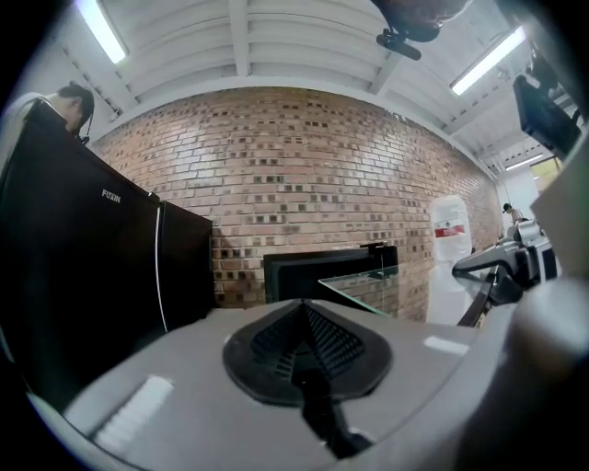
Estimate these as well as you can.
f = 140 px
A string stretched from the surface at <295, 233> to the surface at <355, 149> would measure 75.9 centimeters.
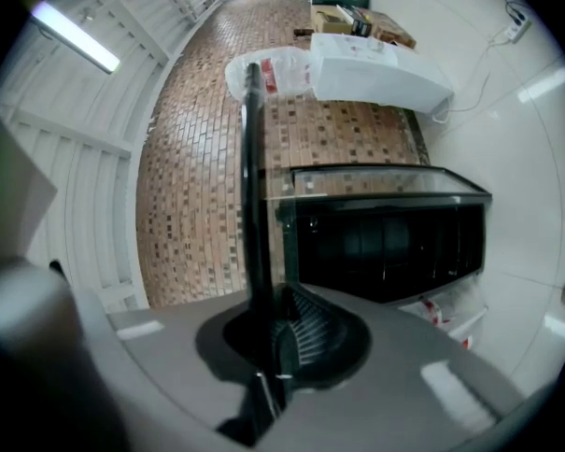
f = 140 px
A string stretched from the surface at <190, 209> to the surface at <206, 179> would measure 23.2 centimeters.
